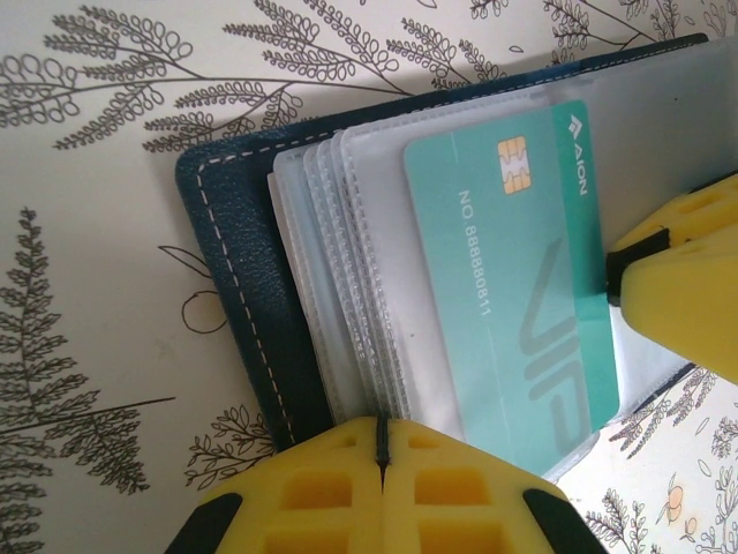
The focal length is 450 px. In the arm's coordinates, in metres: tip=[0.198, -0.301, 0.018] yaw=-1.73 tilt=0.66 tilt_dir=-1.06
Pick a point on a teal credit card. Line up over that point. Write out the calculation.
Teal credit card: at (507, 289)
Going straight down, the gripper lands at: (366, 432)
Offset right in the image ≈ 0.027 m
Offset up in the image ≈ 0.031 m
Image right, in the arm's axes = (cos(yaw), sin(yaw)) = (cos(-1.73), sin(-1.73)) = (-0.159, -0.987)
Image up, in the arm's axes = (-sin(yaw), cos(yaw)) = (0.987, -0.159)
Move = offset right * image right + offset up * image up = 0.027 * (-0.159, -0.987) + 0.031 * (0.987, -0.159) = (0.026, -0.032) m
Target = tip + move = (0.198, -0.301) + (0.026, -0.032) = (0.224, -0.333) m
Length of the move = sqrt(0.026^2 + (-0.032)^2) = 0.041 m
Already lined up (within 0.02 m)? 0.041 >= 0.02, so no
